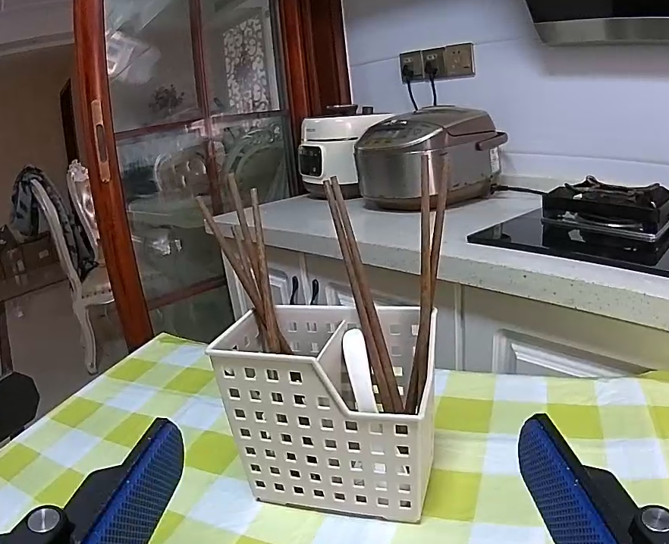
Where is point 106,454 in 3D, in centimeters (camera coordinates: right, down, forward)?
(-24.6, 19.1, 43.1)

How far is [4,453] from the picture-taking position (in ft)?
1.416

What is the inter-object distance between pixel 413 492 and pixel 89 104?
1.206 meters

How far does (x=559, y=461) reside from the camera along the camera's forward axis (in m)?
0.093

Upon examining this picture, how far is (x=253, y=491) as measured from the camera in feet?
1.162

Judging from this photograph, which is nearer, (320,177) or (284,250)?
(284,250)

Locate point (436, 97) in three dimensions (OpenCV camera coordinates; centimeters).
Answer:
(29.1, -51.0, 127.3)

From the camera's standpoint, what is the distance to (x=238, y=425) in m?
0.330

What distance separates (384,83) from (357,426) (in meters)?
1.316

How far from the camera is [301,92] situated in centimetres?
151.0

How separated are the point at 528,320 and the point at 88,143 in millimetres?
1136

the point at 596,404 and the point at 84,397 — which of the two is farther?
the point at 84,397

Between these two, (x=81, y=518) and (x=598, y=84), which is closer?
(x=81, y=518)

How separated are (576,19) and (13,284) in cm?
540.1

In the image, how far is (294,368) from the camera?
0.970ft

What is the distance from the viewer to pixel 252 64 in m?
1.432

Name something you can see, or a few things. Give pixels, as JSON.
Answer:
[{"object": "red-brown wooden sliding glass door", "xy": [168, 102]}]

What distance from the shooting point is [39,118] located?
14.306 ft
